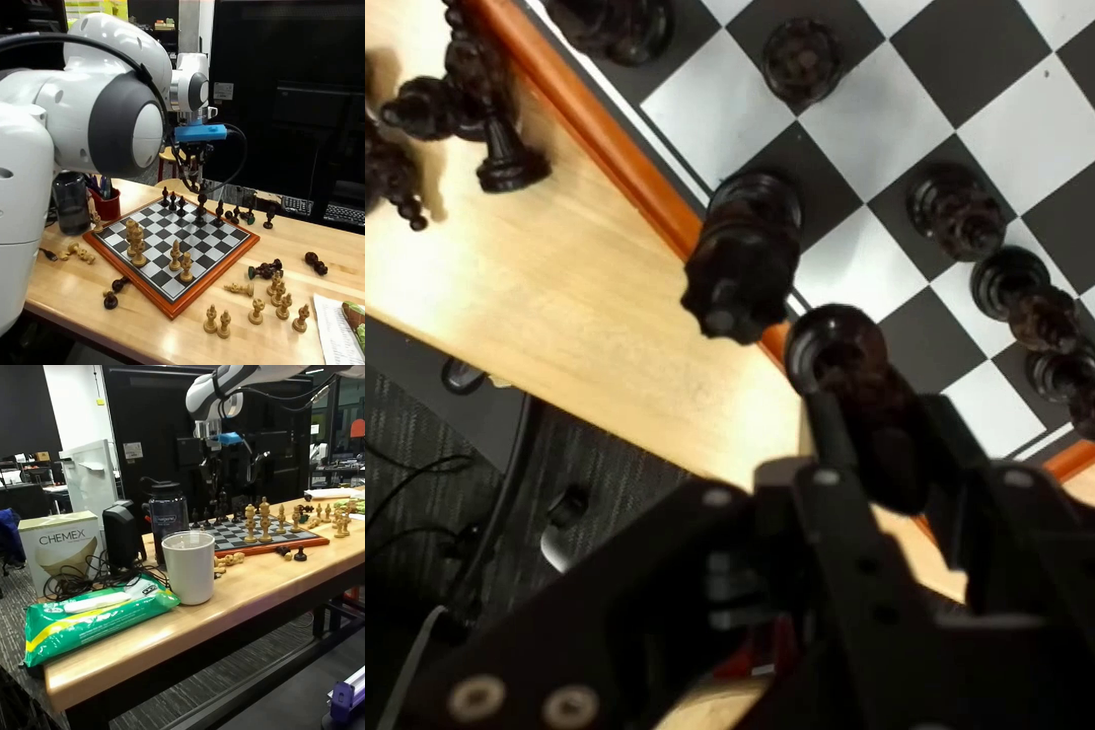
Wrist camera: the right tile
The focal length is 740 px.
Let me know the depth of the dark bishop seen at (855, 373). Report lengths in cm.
~18.5 cm
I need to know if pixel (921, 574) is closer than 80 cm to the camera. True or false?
true
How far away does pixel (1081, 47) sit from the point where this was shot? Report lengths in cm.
~24.8 cm
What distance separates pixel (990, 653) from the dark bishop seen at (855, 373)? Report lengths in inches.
~4.0 in
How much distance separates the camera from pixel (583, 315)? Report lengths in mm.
~321 mm
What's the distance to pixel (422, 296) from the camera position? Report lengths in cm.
~32.7 cm
